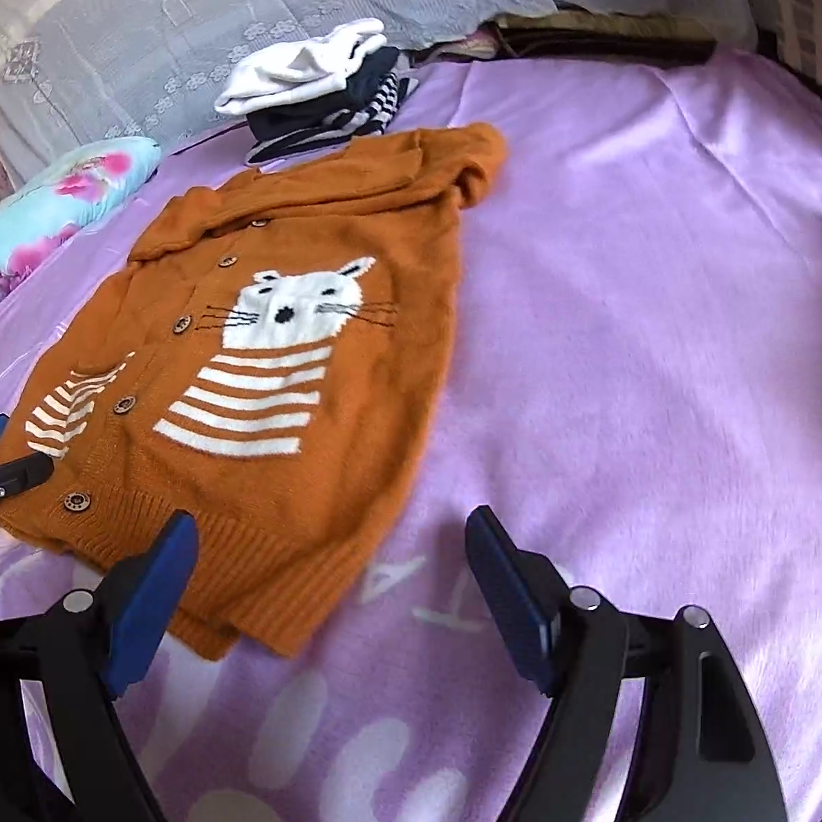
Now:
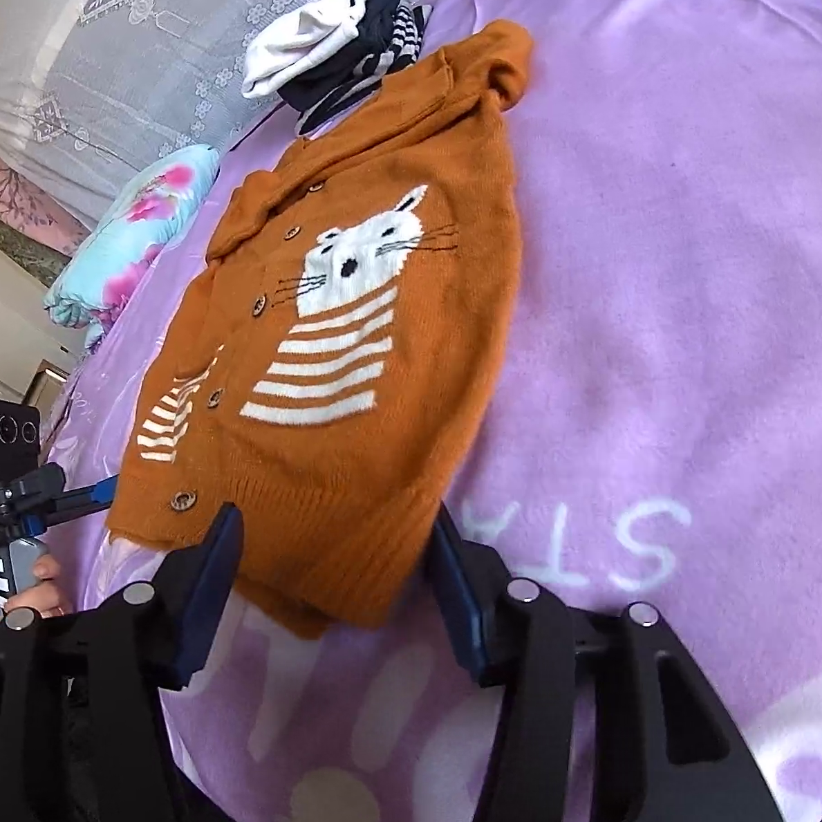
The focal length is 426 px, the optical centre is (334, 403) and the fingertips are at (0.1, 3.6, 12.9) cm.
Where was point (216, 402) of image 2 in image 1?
[125, 409]
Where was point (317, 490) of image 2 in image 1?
[231, 521]
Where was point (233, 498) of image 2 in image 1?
[138, 512]
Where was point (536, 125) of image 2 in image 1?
[490, 234]
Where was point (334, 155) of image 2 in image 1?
[287, 199]
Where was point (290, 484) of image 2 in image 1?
[201, 510]
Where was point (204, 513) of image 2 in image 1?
[102, 520]
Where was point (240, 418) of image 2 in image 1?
[152, 433]
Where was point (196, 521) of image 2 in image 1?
[93, 527]
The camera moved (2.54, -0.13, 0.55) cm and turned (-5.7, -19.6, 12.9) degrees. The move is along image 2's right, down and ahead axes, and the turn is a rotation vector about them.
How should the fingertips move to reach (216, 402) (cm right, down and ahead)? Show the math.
Match in image 1: (125, 409)
Lens distortion: too large to triangulate
Depth ≈ 20.8 cm
Right of the camera = (x - centre x) × depth / focal length = (216 - 334) × 20.8 / 426 = -5.8 cm
Down from the camera = (y - centre y) × depth / focal length = (402 - 403) × 20.8 / 426 = 0.0 cm
Offset = (right, down, depth) - fingertips = (-5.8, 0.0, 20.8) - (0.1, 3.6, 12.9) = (-5.9, -3.6, 7.9) cm
If I closed now, would that point be between the fingertips? no
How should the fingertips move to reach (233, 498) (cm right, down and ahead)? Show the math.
Match in image 1: (138, 512)
Lens distortion: too large to triangulate
Depth ≈ 15.9 cm
Right of the camera ≈ -3.9 cm
Down from the camera ≈ 3.7 cm
Offset = (right, down, depth) - fingertips = (-3.9, 3.7, 15.9) - (0.1, 3.6, 12.9) = (-4.0, 0.1, 3.0) cm
If I closed now, would that point be between the fingertips? no
